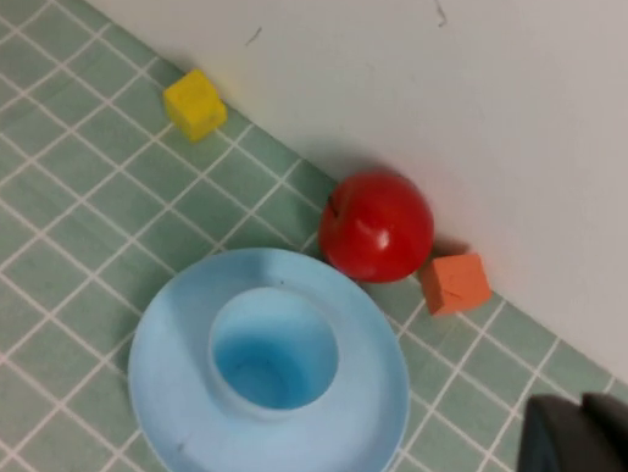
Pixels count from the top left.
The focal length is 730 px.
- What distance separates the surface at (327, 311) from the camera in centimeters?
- 55.3 cm
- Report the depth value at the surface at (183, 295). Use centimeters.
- 52.0 cm
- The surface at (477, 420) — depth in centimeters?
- 54.7 cm
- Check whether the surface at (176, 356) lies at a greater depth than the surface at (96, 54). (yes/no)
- no
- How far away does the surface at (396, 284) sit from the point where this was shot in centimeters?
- 58.5 cm
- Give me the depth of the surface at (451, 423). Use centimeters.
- 53.9 cm
